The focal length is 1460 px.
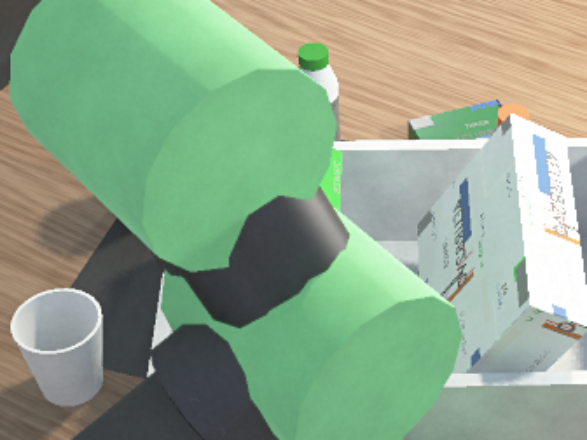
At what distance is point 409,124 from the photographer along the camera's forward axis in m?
1.52

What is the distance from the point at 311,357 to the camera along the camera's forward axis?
667 mm

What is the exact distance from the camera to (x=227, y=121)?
625 millimetres

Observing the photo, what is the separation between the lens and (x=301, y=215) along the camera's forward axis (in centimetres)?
68.1

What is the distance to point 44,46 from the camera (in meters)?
0.67

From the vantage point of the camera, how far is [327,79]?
1459mm

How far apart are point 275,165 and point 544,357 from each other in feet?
1.78

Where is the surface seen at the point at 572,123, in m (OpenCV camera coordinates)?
(0.298, -0.104, 1.548)

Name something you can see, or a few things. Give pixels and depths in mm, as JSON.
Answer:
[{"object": "box", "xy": [509, 254], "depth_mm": 1160}, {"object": "cup", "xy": [56, 330], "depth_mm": 1318}]

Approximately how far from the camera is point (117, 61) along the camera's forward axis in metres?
0.64

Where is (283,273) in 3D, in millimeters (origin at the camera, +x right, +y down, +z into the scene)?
(-4, 25, 680)

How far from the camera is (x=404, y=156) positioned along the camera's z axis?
1.35 meters
